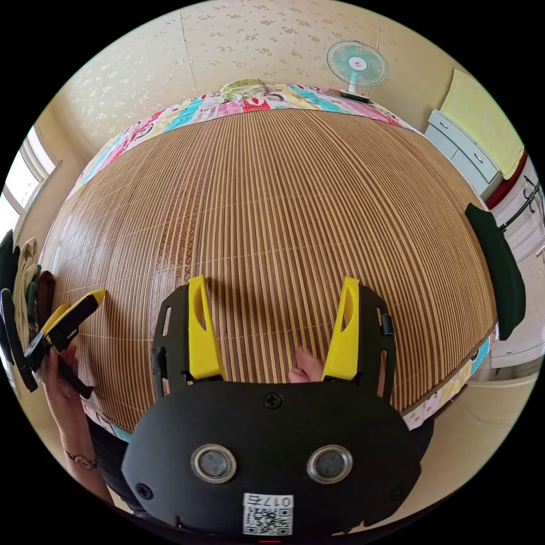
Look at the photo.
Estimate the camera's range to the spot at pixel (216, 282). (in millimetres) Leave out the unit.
154
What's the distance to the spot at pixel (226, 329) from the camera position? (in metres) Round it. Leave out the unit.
0.14
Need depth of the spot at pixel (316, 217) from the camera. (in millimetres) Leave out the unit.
178
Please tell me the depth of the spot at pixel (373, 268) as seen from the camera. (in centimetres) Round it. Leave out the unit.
15
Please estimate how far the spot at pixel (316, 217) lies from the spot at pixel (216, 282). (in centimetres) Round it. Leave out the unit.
14
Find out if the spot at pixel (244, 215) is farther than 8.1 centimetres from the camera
Yes.
